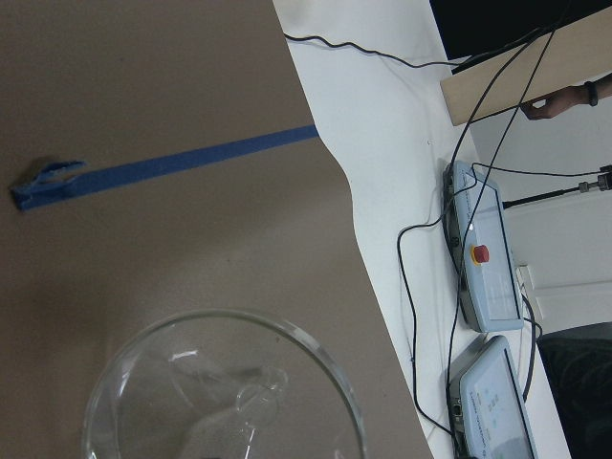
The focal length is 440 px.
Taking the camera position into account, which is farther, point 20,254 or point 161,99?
point 161,99

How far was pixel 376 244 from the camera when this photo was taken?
57.3cm

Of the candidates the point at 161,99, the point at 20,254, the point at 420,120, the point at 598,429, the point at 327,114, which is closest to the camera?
the point at 20,254

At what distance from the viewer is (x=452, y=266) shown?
0.735 meters

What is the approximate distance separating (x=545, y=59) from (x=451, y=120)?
0.185 meters

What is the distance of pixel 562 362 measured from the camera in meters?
1.224

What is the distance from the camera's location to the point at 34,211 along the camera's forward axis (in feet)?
0.614

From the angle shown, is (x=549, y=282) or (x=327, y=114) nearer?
(x=327, y=114)

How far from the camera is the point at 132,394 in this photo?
0.201 meters

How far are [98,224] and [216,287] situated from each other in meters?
0.072

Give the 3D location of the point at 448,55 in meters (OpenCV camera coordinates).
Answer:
(0.311, -0.382, 0.964)

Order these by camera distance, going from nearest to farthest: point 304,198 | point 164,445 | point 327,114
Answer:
1. point 164,445
2. point 304,198
3. point 327,114

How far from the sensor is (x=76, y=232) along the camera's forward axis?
0.651 feet

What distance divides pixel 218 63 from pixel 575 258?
7.181ft

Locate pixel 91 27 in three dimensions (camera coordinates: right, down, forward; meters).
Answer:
(-0.109, -0.103, 0.224)

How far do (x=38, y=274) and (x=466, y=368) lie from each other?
61.7cm

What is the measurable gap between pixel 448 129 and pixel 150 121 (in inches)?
28.23

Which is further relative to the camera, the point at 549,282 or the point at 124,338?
the point at 549,282

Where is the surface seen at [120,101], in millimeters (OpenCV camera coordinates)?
(-95, -66, 227)

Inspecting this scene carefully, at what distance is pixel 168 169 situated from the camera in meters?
0.241

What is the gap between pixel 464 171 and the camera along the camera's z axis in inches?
30.43

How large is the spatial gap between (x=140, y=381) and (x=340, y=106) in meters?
0.451

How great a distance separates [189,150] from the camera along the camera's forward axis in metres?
0.253
